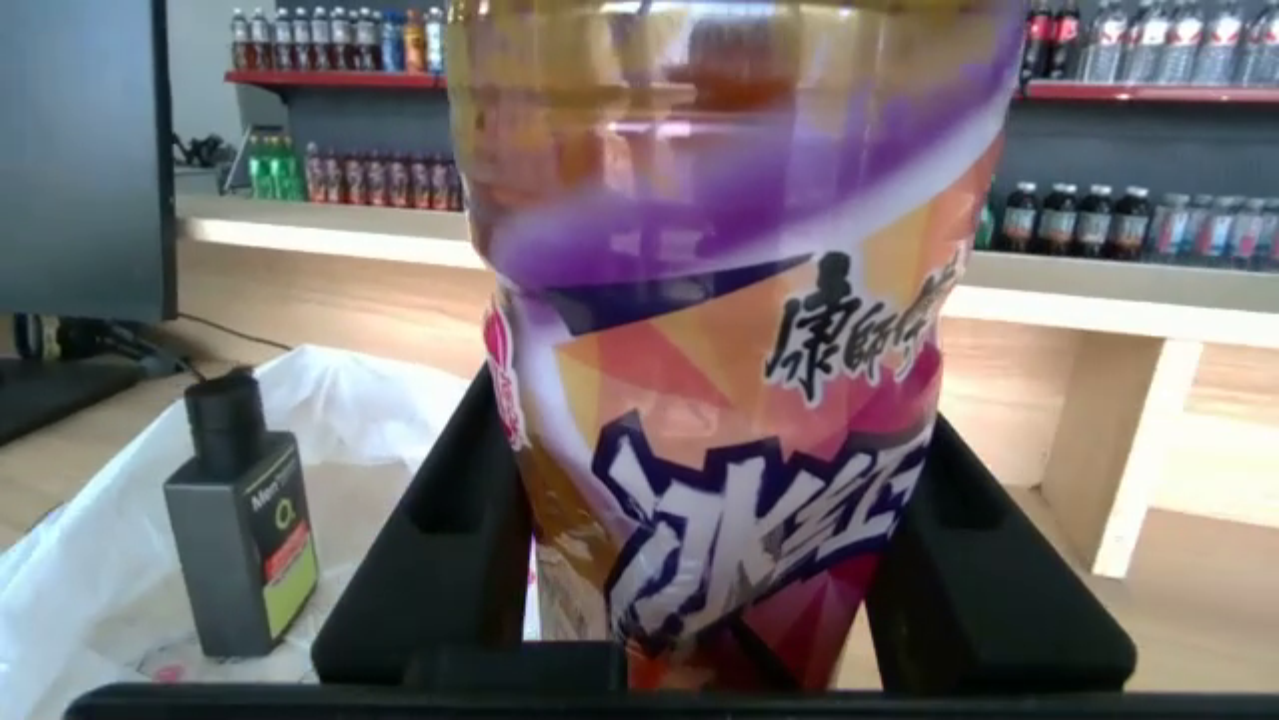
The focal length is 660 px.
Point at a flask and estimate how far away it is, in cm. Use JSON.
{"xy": [242, 531], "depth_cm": 30.2}
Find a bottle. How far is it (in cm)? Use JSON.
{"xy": [720, 343], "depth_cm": 6.4}
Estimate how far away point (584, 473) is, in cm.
7.5
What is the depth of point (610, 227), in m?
0.060
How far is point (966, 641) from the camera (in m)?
0.066
